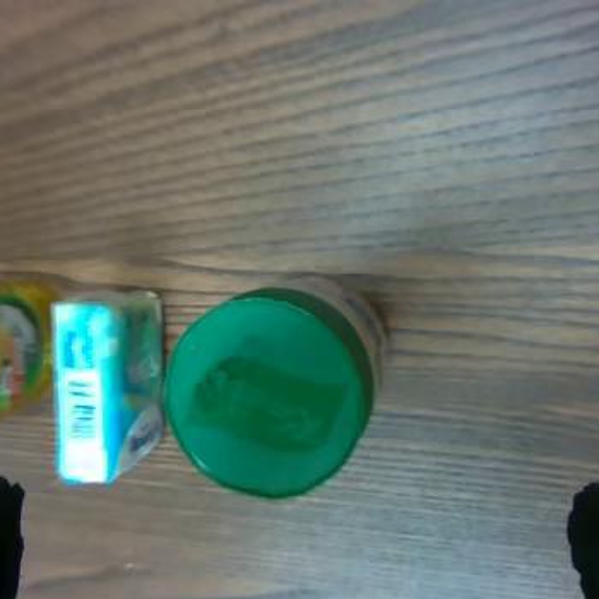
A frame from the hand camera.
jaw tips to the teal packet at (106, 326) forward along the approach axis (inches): 5.0
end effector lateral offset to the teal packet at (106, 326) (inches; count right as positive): -3.2
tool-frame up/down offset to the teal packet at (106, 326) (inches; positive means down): 1.1
